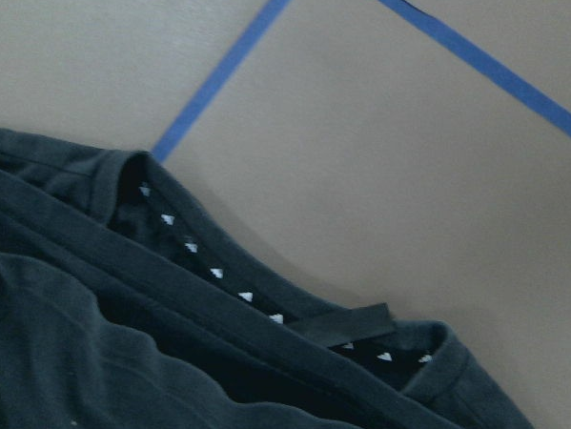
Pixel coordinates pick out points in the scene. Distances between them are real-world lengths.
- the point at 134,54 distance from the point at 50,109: 6 cm.
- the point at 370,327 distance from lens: 22 cm.
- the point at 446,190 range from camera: 23 cm.
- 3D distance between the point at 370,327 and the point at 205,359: 8 cm.
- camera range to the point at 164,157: 24 cm.
